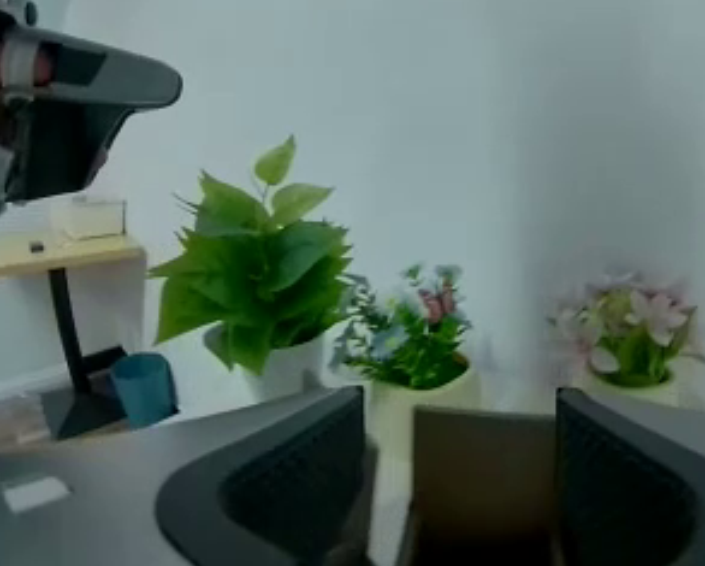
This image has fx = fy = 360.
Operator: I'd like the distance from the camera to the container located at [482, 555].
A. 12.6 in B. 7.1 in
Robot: B
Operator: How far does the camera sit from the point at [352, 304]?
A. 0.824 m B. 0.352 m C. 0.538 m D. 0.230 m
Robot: B
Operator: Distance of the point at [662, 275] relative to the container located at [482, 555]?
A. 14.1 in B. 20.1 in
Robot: A
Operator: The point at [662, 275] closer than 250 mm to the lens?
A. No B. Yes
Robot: A
